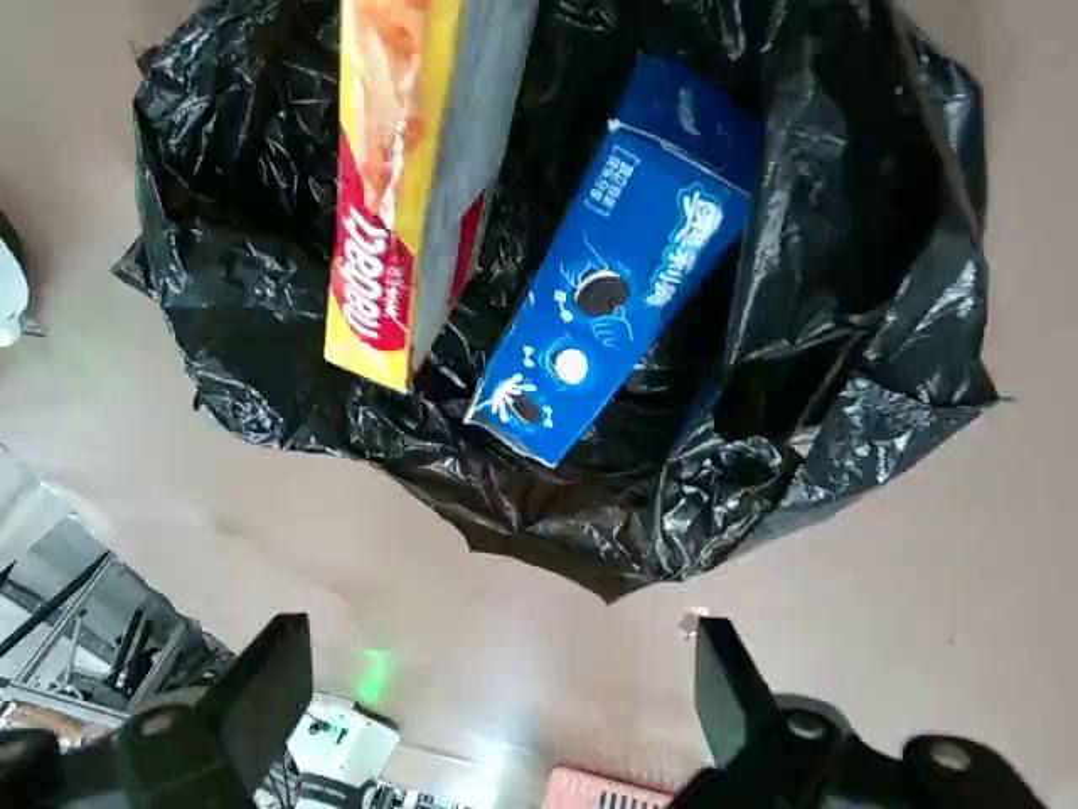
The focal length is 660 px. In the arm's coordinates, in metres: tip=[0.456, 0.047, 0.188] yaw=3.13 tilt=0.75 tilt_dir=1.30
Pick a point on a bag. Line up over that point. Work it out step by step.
Bag: at (817, 366)
Going straight down, the gripper lands at: (604, 286)
Gap right in the image ≈ 0.075 m
Gap up in the image ≈ -0.003 m
Image right, in the arm's axes = (cos(yaw), sin(yaw)) = (cos(3.13), sin(3.13)) = (-1.000, 0.012)
Image up, in the arm's axes = (-sin(yaw), cos(yaw)) = (-0.012, -1.000)
Move = gap right × image right + gap up × image up = 0.075 × (-1.000, 0.012) + (-0.003) × (-0.012, -1.000) = (-0.075, 0.004) m
Goal = tip + move = (0.456, 0.047) + (-0.075, 0.004) = (0.381, 0.051) m
Length of the move = √((-0.075)² + 0.004²) = 0.075 m
Lined up before the move (within 0.02 m)? 0.075 ≥ 0.02, so no
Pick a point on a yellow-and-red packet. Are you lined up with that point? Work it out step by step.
Yellow-and-red packet: at (432, 68)
Going straight down, the gripper lands at: (604, 286)
Gap right in the image ≈ -0.038 m
Gap up in the image ≈ 0.091 m
Image right, in the arm's axes = (cos(yaw), sin(yaw)) = (cos(3.13), sin(3.13)) = (-1.000, 0.012)
Image up, in the arm's axes = (-sin(yaw), cos(yaw)) = (-0.012, -1.000)
Move = gap right × image right + gap up × image up = -0.038 × (-1.000, 0.012) + 0.091 × (-0.012, -1.000) = (0.037, -0.091) m
Goal = tip + move = (0.456, 0.047) + (0.037, -0.091) = (0.493, -0.044) m
Length of the move = √(0.037² + (-0.091)²) = 0.098 m
Lined up (within 0.02 m)? 0.098 ≥ 0.02, so no
